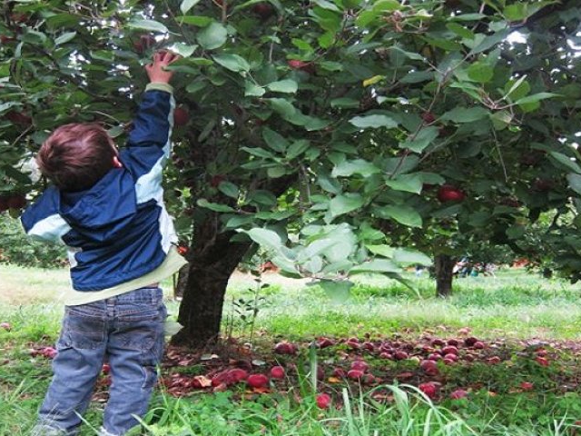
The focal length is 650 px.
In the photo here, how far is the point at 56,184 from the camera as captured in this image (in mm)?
2025

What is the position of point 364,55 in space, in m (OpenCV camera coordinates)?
(0.23, -0.50, 1.98)

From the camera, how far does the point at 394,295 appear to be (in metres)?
10.8

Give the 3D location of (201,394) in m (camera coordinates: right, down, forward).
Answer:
(-0.36, 0.72, 2.65)

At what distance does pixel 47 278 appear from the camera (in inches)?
517

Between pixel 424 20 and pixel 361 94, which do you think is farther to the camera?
pixel 361 94

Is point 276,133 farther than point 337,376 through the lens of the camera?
No

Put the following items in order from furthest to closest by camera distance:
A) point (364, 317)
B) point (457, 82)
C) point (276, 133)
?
point (364, 317) > point (276, 133) > point (457, 82)

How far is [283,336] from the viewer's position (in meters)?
4.82

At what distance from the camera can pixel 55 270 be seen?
17.3m

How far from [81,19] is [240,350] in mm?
2246

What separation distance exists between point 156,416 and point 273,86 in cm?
120

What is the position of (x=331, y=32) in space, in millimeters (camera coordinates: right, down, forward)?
(107, -479, 1668)

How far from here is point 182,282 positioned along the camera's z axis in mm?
7869

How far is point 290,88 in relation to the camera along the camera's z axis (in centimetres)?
163

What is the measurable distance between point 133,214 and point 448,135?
0.98 metres

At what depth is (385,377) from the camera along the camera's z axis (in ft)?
10.6

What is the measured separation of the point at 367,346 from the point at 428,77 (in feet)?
8.89

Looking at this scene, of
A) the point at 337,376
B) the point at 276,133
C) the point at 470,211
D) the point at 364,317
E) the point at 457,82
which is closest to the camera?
the point at 457,82

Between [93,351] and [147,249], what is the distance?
1.17 feet

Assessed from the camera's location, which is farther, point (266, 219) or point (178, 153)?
point (178, 153)

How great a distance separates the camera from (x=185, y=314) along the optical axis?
12.2 feet

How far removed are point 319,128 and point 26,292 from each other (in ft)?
29.3
